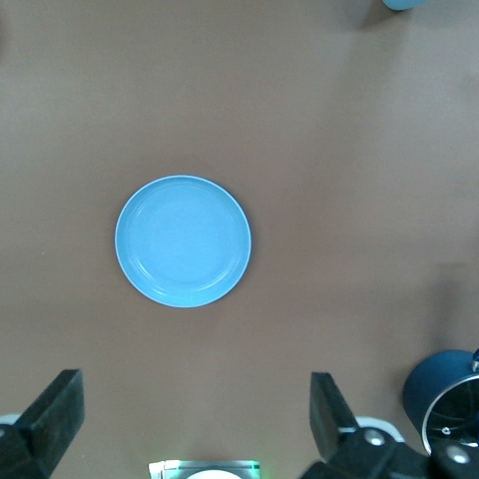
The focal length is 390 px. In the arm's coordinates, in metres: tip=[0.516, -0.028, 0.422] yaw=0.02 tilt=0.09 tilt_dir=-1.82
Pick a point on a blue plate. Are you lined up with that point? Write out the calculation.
Blue plate: at (184, 240)
Going straight down, the gripper lands at: (222, 224)
Error right in the picture ≈ -0.058 m
Error up in the picture ≈ -0.024 m
Picture right, in the arm's axes = (cos(yaw), sin(yaw)) = (cos(0.02), sin(0.02)) = (1.000, 0.020)
Picture up, in the arm's axes = (-sin(yaw), cos(yaw)) = (-0.020, 1.000)
Move = error right × picture right + error up × picture up = -0.058 × (1.000, 0.020) + (-0.024) × (-0.020, 1.000) = (-0.058, -0.025) m
Target = tip + move = (0.516, -0.028) + (-0.058, -0.025) = (0.458, -0.053) m
Length of the move = √((-0.058)² + (-0.025)²) = 0.063 m
Lined up (within 0.02 m)? 0.063 ≥ 0.02, so no
